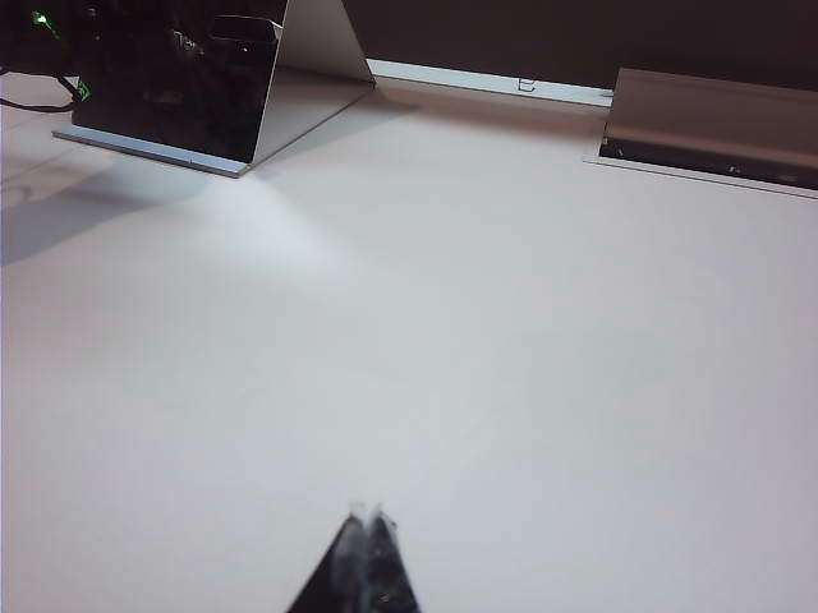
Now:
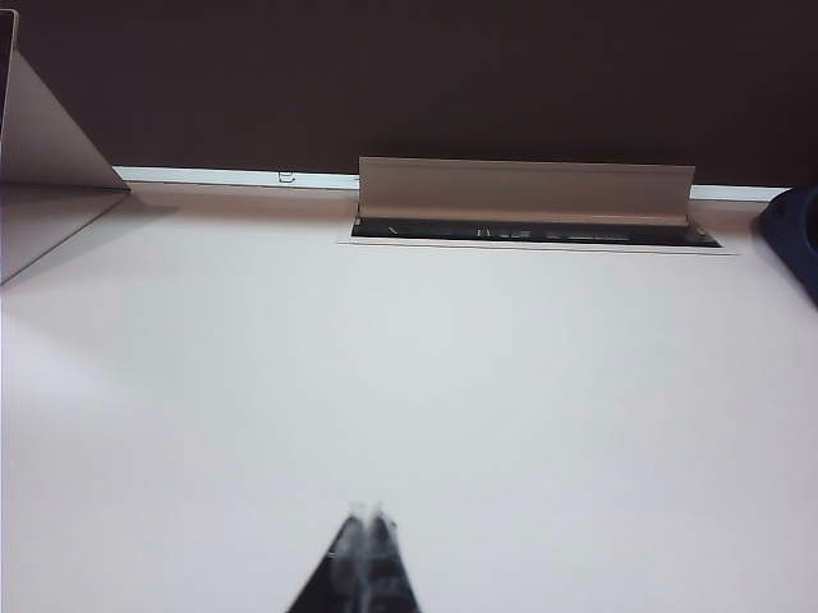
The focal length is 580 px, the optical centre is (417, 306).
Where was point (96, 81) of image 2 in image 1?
out of view
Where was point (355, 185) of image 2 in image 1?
[604, 102]
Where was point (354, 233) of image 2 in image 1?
[601, 152]
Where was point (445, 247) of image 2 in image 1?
[708, 181]
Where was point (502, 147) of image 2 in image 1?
[796, 73]
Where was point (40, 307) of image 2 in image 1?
[300, 185]
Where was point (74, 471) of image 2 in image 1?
[334, 341]
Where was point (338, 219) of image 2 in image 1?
[584, 136]
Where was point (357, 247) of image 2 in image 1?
[601, 168]
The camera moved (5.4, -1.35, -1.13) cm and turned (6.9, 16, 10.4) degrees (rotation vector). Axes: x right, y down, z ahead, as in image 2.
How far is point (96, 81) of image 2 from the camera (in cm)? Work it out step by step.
Same point in image 1: out of view, so can't triangulate
Depth ≈ 61.9 cm
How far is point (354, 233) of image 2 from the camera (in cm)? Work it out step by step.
Same point in image 1: (601, 152)
Lens distortion: small
With the camera's turn undone = (601, 152) rotated by (-6.9, -16, -10.4) degrees = (409, 215)
Shift in x = 409 − 354 = 55 px
Pixels from centre = 409 − 417 = -8 px
Depth = (focal length × move right − pixels from centre × move ahead) / shift = (580 × 5.4 − (-8) × (-1.13)) / 55 = (3132 − 9.04) / 55 = 3122.96 / 55 = 56.8 cm
